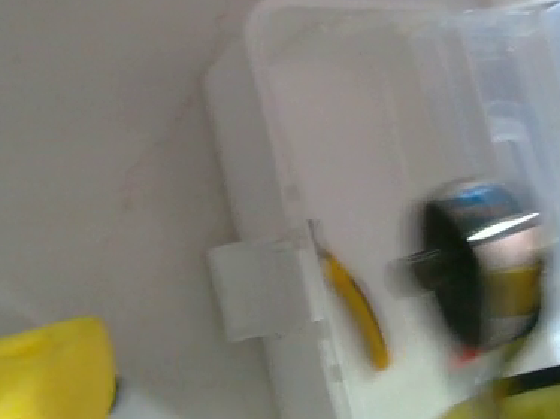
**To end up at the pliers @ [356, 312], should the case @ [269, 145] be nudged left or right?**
Right

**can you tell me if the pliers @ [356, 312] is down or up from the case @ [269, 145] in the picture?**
Down

